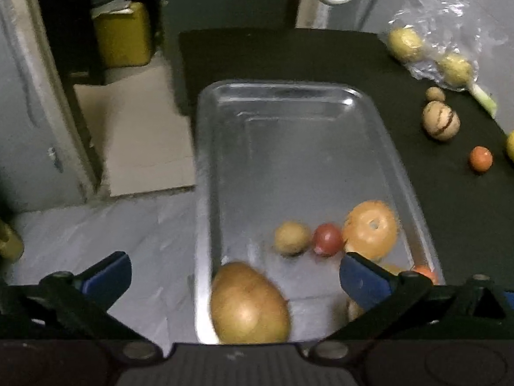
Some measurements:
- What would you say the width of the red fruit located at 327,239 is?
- That'd be about 2.5 cm.
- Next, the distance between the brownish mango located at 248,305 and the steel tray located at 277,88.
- Straight line: 27.0 cm.
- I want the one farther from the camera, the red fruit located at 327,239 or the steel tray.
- Farther: the steel tray
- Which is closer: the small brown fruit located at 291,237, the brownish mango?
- The brownish mango is the nearer one.
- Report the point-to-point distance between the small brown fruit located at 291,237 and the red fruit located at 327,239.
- 3.0 cm or so.
